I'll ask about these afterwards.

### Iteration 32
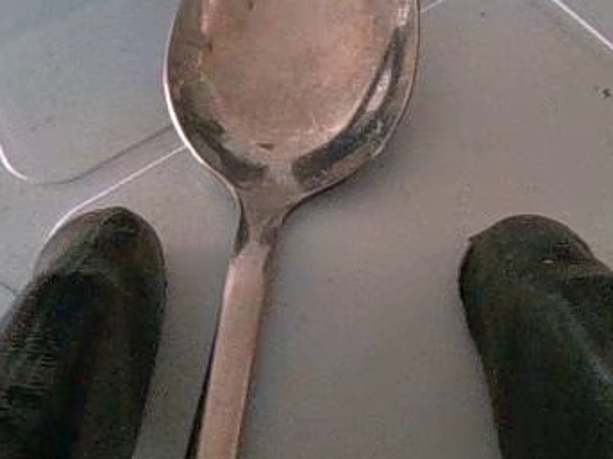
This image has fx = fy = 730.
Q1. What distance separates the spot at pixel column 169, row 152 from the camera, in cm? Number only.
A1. 11.7


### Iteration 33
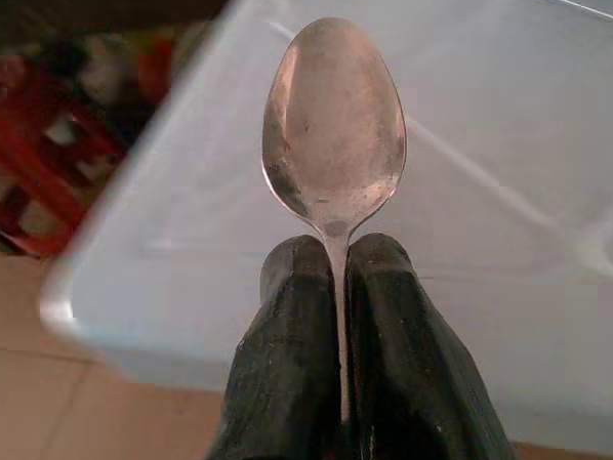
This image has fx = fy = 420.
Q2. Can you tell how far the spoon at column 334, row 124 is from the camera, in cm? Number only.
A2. 12.0

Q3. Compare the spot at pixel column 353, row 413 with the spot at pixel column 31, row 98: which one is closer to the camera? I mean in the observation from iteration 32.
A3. spot at pixel column 353, row 413

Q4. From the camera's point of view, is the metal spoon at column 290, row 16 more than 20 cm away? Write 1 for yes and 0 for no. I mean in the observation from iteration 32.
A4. 0

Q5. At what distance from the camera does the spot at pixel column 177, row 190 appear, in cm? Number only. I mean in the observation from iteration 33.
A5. 16.4

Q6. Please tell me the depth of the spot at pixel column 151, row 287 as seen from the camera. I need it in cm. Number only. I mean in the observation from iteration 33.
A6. 13.6

